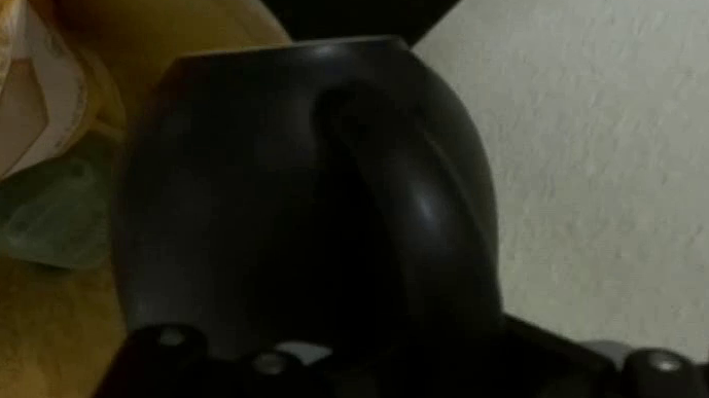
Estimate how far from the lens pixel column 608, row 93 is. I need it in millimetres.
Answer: Roughly 530 millimetres from the viewpoint.
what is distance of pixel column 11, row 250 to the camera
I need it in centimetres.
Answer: 38.6 centimetres, roughly.
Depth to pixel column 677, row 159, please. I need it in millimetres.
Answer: 540 millimetres, roughly.
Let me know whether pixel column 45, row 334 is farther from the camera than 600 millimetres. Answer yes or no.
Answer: No
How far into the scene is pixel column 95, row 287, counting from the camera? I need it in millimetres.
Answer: Pixel column 95, row 287 sits about 421 millimetres away.
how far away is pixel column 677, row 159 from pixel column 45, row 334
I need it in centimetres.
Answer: The distance is about 42.7 centimetres.
